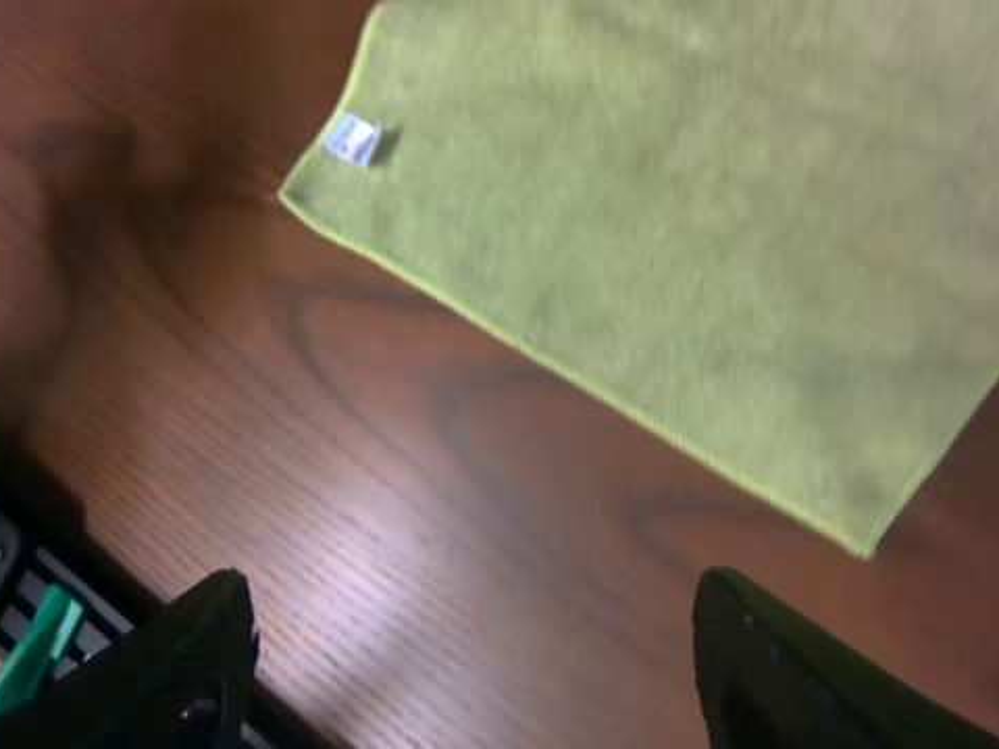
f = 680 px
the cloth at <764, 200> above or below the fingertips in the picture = above
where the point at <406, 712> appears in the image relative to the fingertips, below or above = below
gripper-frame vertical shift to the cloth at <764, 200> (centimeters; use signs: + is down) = -2.1
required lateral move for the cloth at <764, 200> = right
